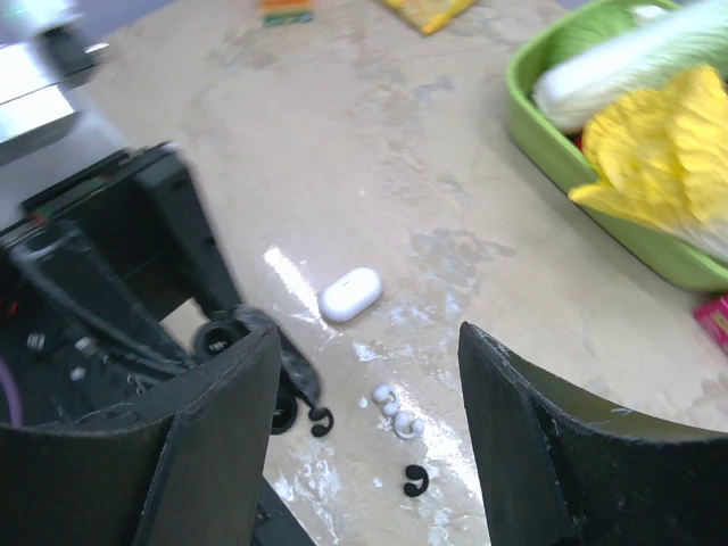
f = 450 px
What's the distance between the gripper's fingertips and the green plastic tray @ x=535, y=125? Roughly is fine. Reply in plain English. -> I'd put it at 40 cm.
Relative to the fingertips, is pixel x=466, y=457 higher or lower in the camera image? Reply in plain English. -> Pixel x=466, y=457 is lower in the camera image.
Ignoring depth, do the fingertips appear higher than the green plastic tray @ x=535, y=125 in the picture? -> No.
